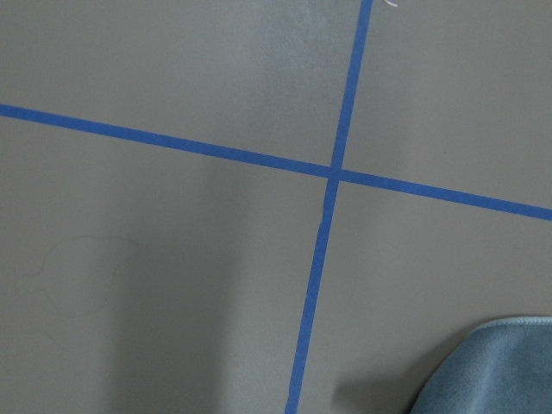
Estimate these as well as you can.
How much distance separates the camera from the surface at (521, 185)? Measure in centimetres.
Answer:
35.4
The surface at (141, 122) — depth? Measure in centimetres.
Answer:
34.7
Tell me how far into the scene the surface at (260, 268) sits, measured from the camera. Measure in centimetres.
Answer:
34.2
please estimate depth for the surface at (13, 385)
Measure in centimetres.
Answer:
33.0
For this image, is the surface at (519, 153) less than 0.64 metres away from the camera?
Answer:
yes
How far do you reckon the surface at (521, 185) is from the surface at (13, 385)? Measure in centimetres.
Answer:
46.9
